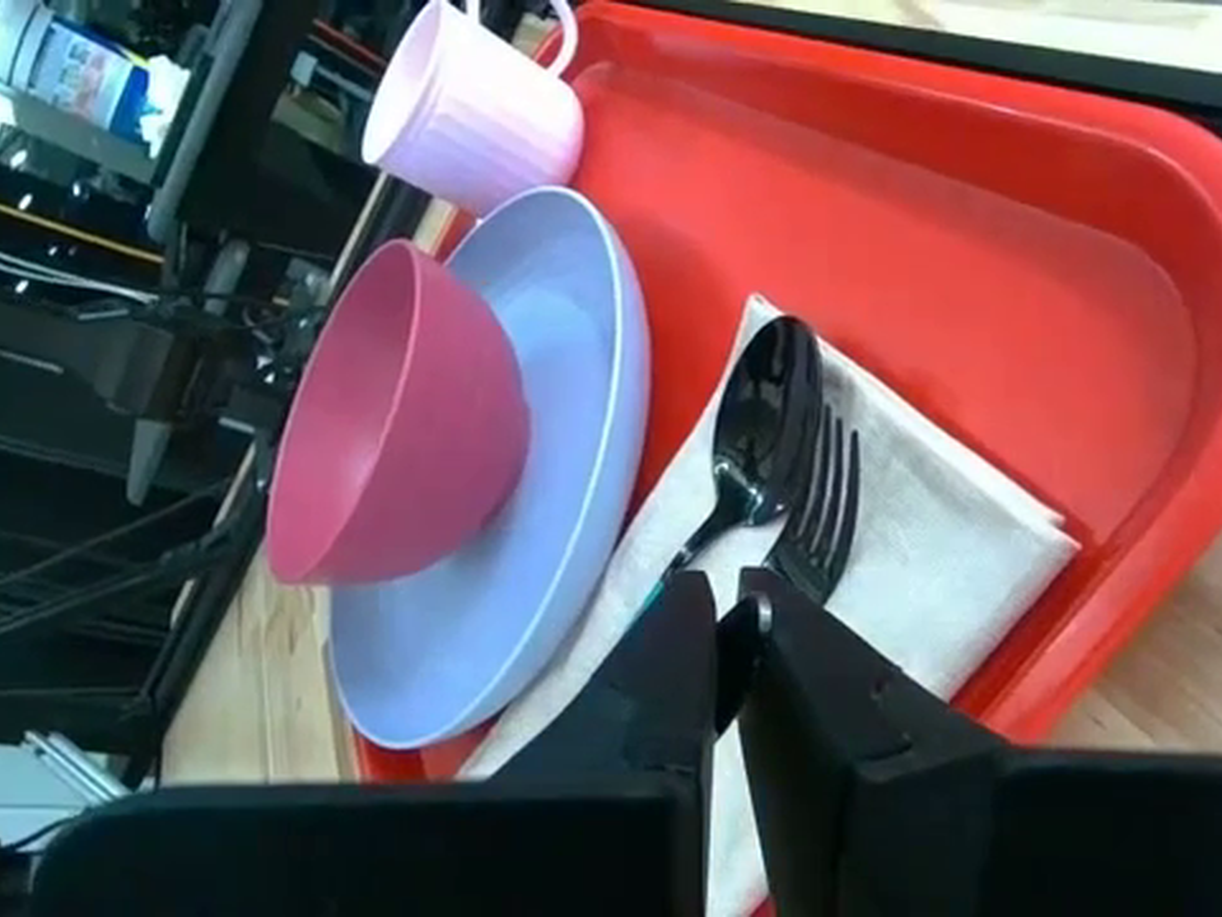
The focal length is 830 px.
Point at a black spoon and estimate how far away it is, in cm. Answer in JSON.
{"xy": [775, 411], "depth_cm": 22.9}
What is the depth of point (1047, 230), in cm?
21.0
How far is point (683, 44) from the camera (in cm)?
35.2
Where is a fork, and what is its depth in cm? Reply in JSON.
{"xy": [828, 497], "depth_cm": 22.2}
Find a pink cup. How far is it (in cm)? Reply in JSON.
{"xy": [467, 105], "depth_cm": 38.6}
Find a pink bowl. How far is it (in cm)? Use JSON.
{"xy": [390, 421], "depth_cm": 28.5}
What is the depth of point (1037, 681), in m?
0.16
